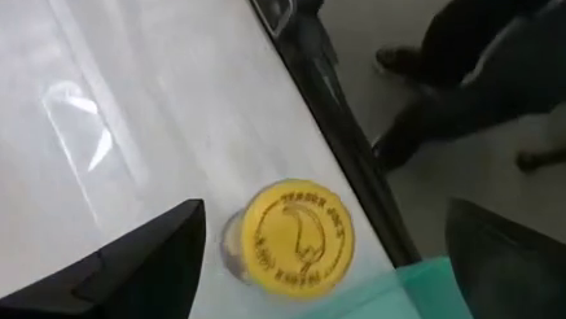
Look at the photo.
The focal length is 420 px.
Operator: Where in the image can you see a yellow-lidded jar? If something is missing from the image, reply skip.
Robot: (298,239)
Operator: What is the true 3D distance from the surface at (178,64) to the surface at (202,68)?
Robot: Approximately 1.7 cm.
